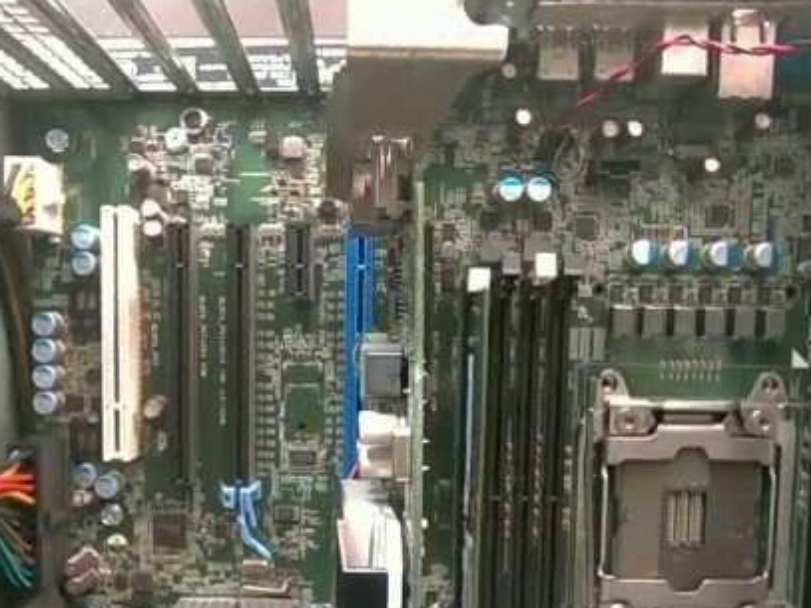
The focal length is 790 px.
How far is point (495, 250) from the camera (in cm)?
26.7
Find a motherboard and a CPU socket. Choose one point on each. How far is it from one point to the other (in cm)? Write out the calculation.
Motherboard: pixel (646, 307), depth ≈ 26.7 cm
CPU socket: pixel (686, 503), depth ≈ 27.4 cm
Difference in the image plane ≈ 7.0 cm
Depth difference = 27.4 − 26.7 = 0.7 cm
Straight-line distance = √(difference in the image plane² + depth difference²) = √(7.0² + 0.7²) = 7.0 cm
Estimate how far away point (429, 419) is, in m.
0.28
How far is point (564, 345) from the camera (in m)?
0.27
